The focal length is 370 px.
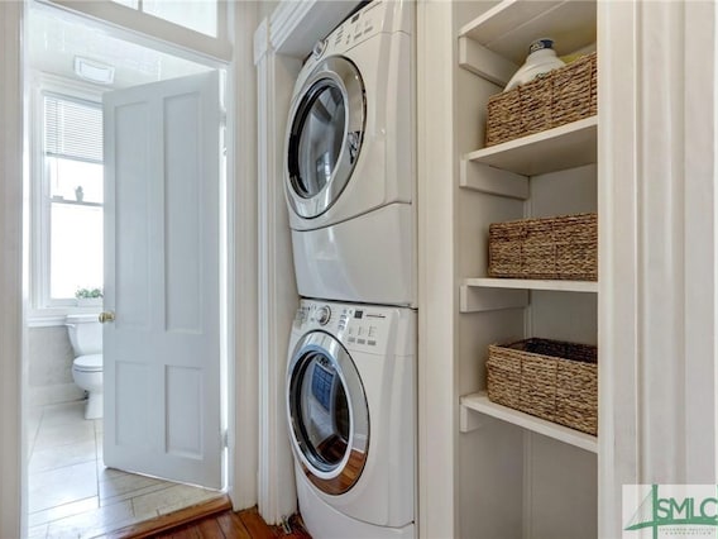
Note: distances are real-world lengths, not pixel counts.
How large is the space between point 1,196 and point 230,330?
949 mm

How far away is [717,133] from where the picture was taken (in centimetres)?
44

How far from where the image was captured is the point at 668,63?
468 millimetres

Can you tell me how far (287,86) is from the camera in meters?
1.58

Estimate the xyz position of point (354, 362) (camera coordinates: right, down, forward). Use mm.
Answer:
(-15, 287, 1151)

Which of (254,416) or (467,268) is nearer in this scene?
(467,268)

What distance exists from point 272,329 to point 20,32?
1394 mm

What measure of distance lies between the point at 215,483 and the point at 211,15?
7.36ft

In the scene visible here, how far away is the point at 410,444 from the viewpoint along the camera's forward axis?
1.07 meters

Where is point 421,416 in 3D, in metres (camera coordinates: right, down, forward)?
(0.18, 0.42, 1.07)

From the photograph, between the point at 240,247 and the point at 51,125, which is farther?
the point at 51,125

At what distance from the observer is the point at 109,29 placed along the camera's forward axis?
58.0 inches

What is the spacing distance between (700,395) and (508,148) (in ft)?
2.11

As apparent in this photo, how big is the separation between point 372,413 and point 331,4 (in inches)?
52.7

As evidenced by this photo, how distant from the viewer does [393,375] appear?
3.49ft

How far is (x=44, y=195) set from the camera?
289 cm

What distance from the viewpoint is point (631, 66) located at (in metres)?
0.52

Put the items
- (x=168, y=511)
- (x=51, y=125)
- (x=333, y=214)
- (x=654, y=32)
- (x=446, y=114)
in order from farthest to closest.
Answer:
(x=51, y=125), (x=168, y=511), (x=333, y=214), (x=446, y=114), (x=654, y=32)

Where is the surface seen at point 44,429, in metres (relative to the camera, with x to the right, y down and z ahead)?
(-2.17, 1.10, 2.50)

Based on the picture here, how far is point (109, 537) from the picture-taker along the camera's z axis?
1.46 meters

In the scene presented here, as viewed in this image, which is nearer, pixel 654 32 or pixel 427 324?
pixel 654 32

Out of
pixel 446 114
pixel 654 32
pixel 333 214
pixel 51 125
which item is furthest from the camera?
pixel 51 125

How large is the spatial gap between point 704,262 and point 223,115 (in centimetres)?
189
